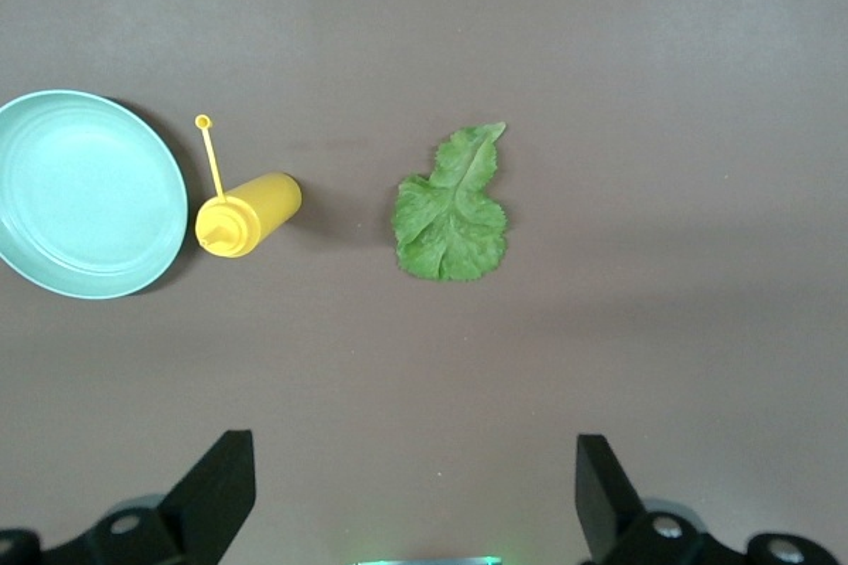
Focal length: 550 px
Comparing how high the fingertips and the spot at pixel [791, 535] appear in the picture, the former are higher.
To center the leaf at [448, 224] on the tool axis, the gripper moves 0.006m right and 0.038m up.
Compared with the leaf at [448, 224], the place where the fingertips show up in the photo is lower.
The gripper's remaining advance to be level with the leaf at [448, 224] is 0.387m.
